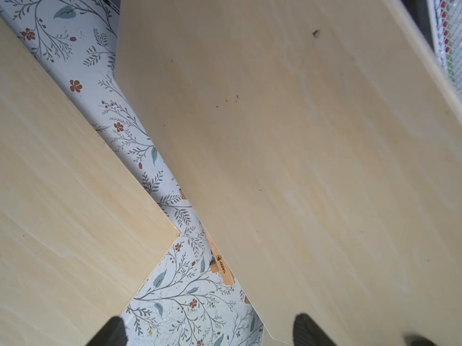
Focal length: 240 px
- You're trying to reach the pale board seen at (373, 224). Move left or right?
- right
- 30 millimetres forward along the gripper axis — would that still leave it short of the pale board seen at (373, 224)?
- yes
